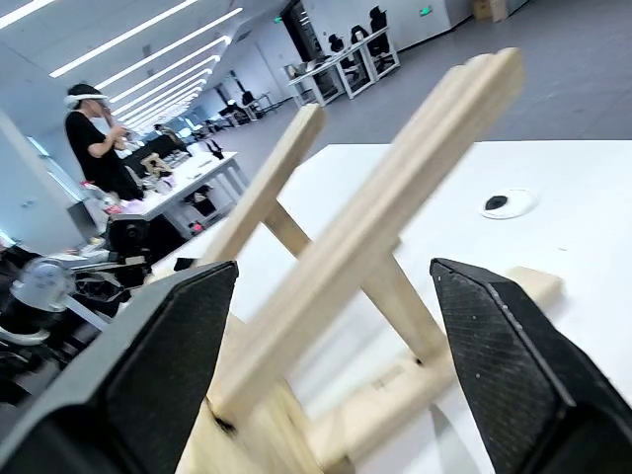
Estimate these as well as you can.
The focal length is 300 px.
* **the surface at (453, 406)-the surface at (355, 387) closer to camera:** The surface at (453, 406)
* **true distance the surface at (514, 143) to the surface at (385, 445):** 17 in
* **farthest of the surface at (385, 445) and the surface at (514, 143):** The surface at (514, 143)
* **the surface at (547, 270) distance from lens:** 10 in
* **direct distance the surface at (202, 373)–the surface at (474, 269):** 3 in
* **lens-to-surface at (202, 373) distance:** 3 in
